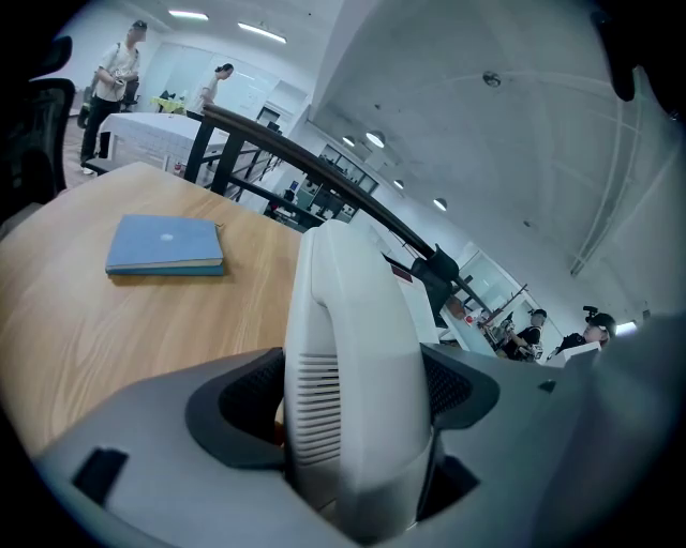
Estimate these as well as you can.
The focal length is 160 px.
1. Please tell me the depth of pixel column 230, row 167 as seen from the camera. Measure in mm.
517
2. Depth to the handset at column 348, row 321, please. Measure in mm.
83
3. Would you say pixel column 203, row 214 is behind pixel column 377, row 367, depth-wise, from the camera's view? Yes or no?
yes
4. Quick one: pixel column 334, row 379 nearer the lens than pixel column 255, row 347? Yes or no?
yes
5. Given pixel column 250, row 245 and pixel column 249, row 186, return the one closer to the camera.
pixel column 250, row 245
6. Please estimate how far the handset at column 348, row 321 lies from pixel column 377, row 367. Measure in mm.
28
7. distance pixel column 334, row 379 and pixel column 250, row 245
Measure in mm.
400
